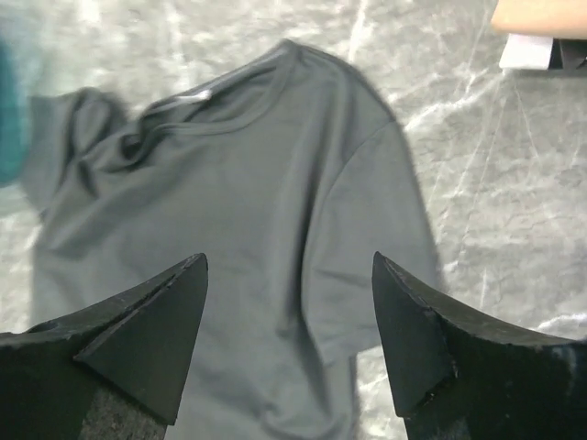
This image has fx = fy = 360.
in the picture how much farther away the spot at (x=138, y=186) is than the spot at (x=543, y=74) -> approx. 12.8 cm
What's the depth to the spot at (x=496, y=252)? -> approx. 27.3 cm
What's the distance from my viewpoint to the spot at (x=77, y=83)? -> approx. 40.9 cm
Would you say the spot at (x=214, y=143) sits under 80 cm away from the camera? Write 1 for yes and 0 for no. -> 1
